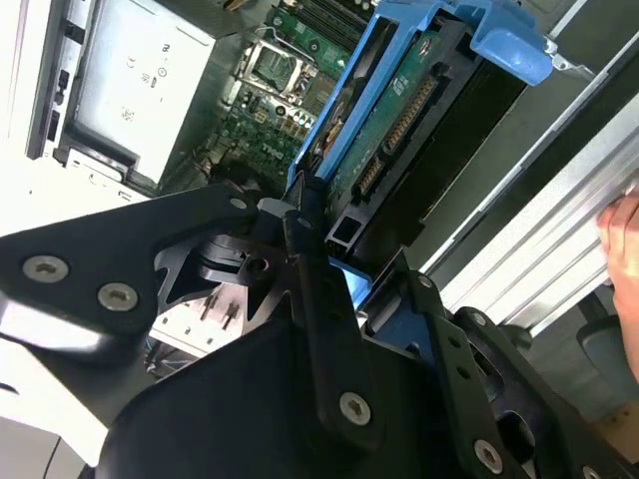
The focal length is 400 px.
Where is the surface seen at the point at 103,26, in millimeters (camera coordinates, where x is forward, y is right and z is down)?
(273, -150, -148)

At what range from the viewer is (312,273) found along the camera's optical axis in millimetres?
90

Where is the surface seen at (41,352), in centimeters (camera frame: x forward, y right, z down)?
(6.2, -4.4, 1.8)

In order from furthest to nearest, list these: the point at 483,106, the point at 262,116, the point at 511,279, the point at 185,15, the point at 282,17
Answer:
1. the point at 511,279
2. the point at 262,116
3. the point at 282,17
4. the point at 185,15
5. the point at 483,106

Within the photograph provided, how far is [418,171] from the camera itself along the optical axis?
0.116 meters

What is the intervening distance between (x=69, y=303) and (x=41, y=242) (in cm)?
1.5

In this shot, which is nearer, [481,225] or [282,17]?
[481,225]

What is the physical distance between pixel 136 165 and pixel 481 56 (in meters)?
0.300

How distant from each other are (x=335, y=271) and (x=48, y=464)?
4.607ft

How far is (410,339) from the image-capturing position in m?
0.102

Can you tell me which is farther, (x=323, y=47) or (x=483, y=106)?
(x=323, y=47)

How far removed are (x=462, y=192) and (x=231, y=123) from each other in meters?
0.260

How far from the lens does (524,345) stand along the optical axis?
597 millimetres

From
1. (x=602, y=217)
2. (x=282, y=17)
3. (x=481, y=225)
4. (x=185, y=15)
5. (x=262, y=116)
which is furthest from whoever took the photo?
(x=602, y=217)

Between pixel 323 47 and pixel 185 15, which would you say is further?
pixel 323 47

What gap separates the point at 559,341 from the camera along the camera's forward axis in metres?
1.719

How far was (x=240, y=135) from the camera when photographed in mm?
452

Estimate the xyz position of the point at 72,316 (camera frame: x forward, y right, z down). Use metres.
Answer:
(0.061, -0.038, 0.012)

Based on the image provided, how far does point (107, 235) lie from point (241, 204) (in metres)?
0.039

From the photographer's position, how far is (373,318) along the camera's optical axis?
0.126 meters

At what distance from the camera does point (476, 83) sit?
0.104 metres

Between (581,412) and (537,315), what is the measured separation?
188.9 centimetres

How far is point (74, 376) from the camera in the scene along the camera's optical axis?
6.2cm
